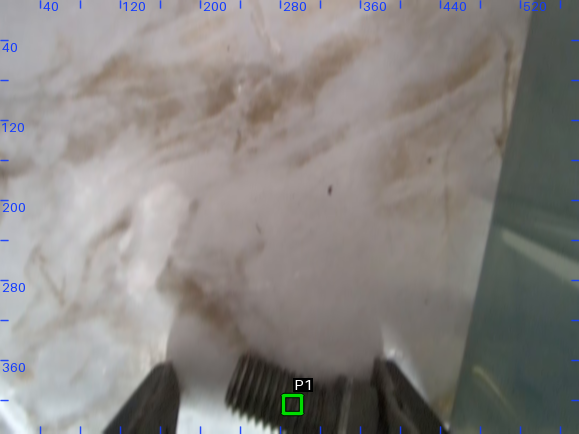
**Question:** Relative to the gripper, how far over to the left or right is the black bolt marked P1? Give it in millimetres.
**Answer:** 4 mm right

